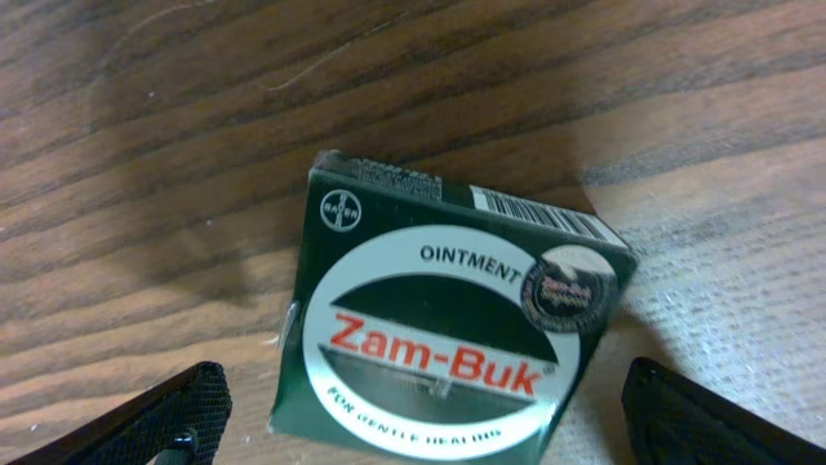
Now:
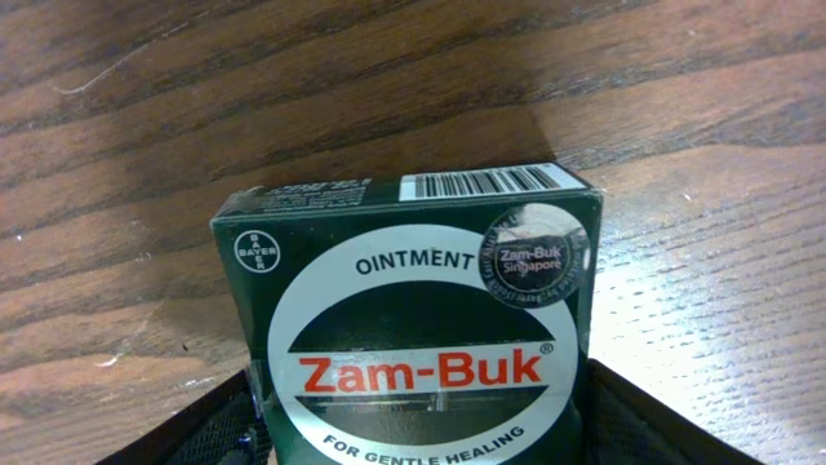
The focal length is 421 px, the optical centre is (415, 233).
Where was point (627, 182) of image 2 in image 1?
[798, 165]
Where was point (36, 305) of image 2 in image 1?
[214, 287]
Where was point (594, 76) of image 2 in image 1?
[773, 61]
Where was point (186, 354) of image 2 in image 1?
hidden
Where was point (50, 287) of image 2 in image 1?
[229, 270]
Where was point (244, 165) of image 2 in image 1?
[425, 153]
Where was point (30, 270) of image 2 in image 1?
[213, 254]
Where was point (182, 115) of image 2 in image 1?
[372, 107]
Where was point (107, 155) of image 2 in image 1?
[298, 146]
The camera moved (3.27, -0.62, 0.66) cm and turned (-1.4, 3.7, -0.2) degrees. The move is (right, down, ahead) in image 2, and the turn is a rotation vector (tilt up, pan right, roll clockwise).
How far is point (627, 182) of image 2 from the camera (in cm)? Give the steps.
Same point in image 1: (798, 165)
Lens distortion: small
With the camera's turn undone = (798, 165) rotated by (1.4, -3.7, 0.2) degrees = (753, 160)
Disparity in x = 753 − 627 = 126 px
Pixels from centre = 753 − 415 = 338 px
Depth = (focal length × move right − pixels from centre × move ahead) ÷ disparity = (421 × 3.27 − 338 × 0.66) ÷ 126 = (1376.67 − 223.08) ÷ 126 = 1153.59 ÷ 126 = 9.2 cm
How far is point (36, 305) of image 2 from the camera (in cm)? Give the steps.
Same point in image 1: (214, 287)
Lens distortion: small
With the camera's turn undone = (214, 287) rotated by (1.4, -3.7, 0.2) degrees = (180, 277)
Disparity in x = 180 − 36 = 144 px
Pixels from centre = 180 − 415 = -235 px
Depth = (focal length × move right − pixels from centre × move ahead) ÷ disparity = (421 × 3.27 − (-235) × 0.66) ÷ 144 = (1376.67 − (-155.1)) ÷ 144 = 1531.77 ÷ 144 = 10.6 cm
